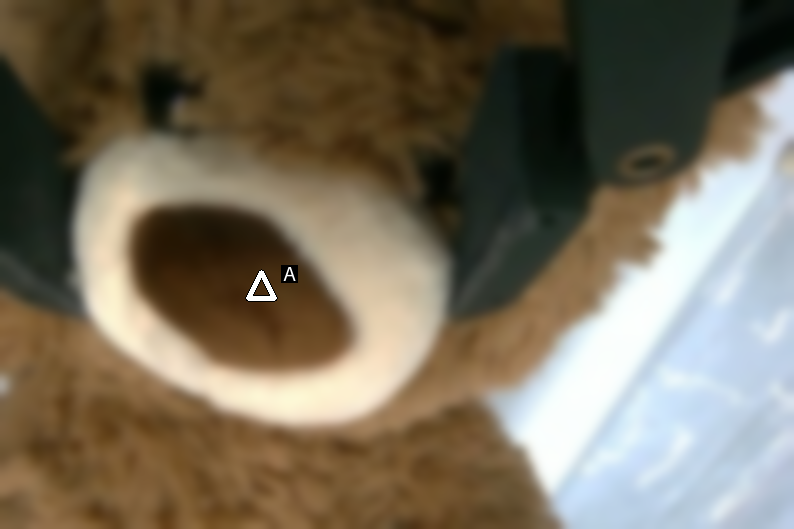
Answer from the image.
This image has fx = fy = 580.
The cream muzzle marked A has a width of 62 mm.
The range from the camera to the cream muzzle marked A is 93 mm.
